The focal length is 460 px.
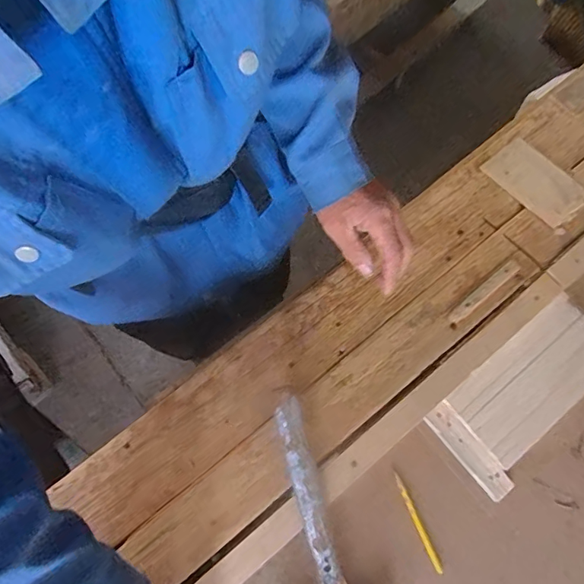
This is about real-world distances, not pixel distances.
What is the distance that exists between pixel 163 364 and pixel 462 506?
98.4 centimetres

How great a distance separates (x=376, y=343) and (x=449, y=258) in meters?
0.150

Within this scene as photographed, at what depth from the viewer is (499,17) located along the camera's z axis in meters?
1.480

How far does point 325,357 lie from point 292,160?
0.792 feet

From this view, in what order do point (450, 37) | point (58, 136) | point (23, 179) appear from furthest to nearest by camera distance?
point (450, 37)
point (23, 179)
point (58, 136)

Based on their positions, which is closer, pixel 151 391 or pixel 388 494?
pixel 388 494

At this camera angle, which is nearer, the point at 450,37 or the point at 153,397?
the point at 153,397

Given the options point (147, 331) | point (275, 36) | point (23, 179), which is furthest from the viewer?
point (147, 331)

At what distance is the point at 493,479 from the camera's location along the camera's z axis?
54.9cm

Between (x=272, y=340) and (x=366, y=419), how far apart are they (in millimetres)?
147

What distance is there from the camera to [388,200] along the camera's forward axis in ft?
1.481

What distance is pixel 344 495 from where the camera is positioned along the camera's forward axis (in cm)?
53.6

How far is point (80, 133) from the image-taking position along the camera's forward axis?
0.248m

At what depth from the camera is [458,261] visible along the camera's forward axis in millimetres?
595

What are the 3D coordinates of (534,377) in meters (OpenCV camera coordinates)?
(0.298, 0.105, 0.567)

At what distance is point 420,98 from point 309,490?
151.9cm

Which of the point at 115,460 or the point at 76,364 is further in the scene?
the point at 76,364

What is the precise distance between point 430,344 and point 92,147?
44.0 cm

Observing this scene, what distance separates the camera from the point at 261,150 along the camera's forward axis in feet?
1.753

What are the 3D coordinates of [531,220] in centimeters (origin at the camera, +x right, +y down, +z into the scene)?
(31.8, -9.5, 61.5)

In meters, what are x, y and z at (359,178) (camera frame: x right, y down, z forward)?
(0.065, -0.110, 0.447)

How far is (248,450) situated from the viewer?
524mm

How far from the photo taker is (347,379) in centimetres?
55.4
